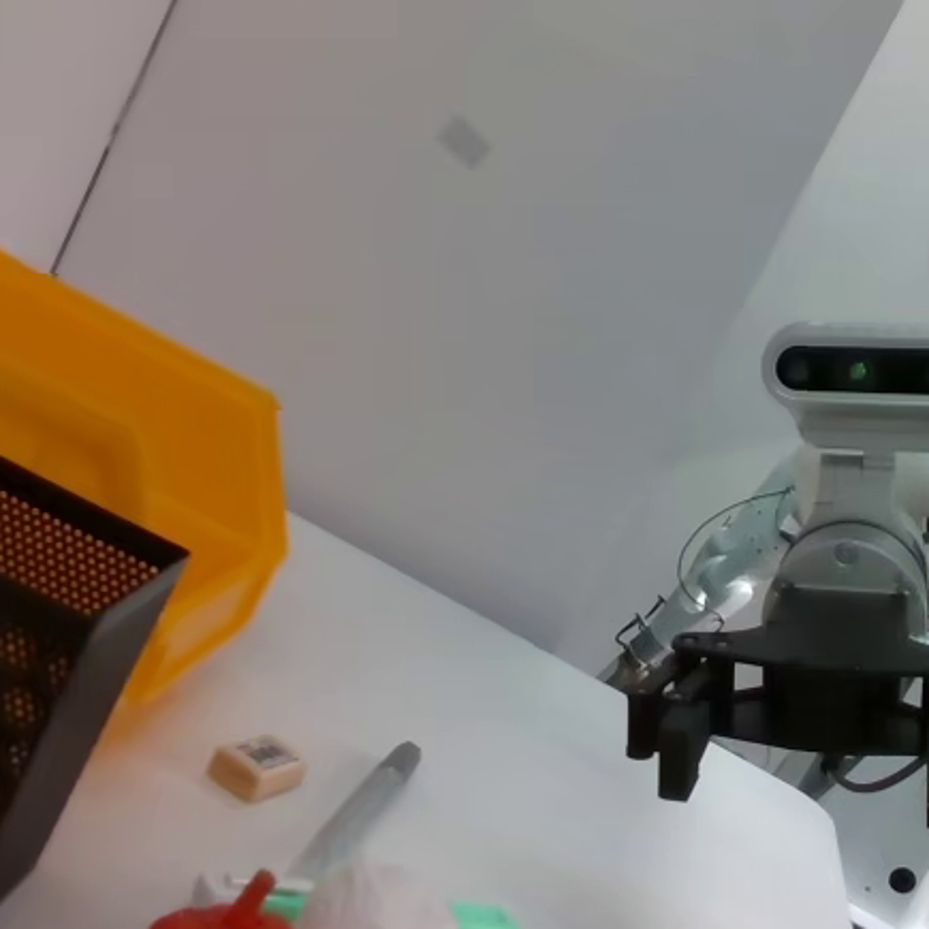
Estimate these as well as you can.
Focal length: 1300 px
Question: How far is the pen holder seen at (80, 581) to the eraser seen at (259, 767) in cm?
Answer: 13.6 centimetres

Question: Of the eraser seen at (259, 767) and the pen holder, which one is farther from the camera?
Answer: The eraser

Question: What's the minimum gripper opening that fits around the eraser seen at (259, 767) in cm?
Answer: 3.3 centimetres

